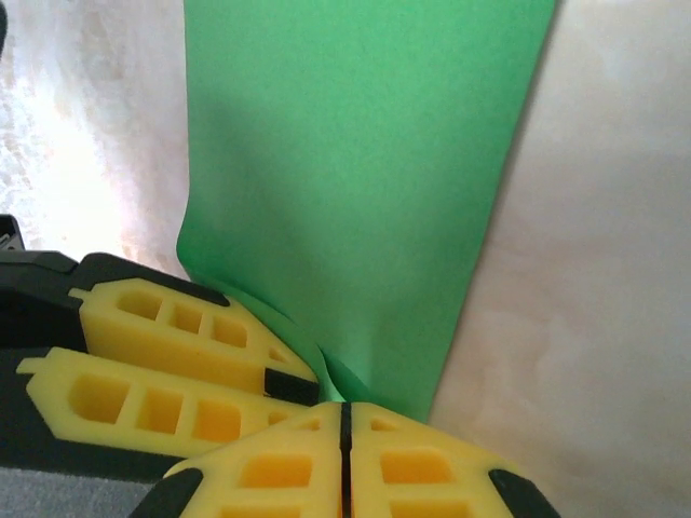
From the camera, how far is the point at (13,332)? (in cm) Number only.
9.6

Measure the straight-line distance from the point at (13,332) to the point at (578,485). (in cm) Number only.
12.1

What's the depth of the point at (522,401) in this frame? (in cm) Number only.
7.8

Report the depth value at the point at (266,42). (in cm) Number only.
9.7

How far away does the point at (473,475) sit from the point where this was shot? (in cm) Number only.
6.1

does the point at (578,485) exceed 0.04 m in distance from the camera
Yes

